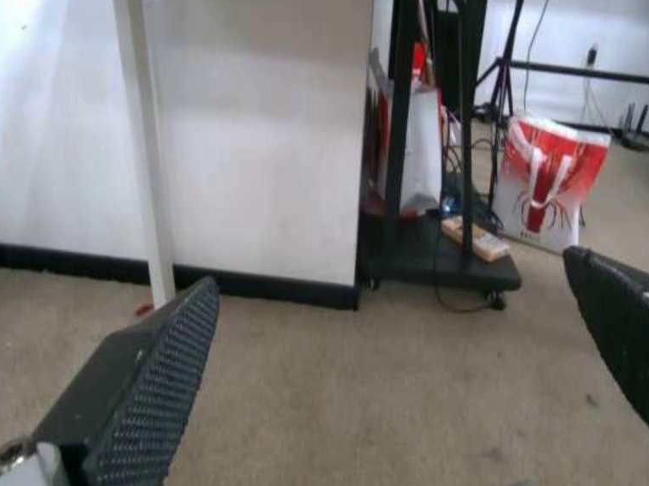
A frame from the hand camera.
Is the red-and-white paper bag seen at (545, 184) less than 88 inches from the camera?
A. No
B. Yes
B. Yes
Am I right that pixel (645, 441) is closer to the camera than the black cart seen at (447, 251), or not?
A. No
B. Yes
B. Yes
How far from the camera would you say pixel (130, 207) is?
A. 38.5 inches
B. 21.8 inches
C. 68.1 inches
A. 38.5 inches
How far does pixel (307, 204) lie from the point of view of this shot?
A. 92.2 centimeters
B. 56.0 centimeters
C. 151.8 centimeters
A. 92.2 centimeters
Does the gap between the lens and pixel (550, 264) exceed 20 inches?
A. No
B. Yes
B. Yes
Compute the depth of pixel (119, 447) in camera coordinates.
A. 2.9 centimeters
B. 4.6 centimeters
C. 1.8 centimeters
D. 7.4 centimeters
D. 7.4 centimeters
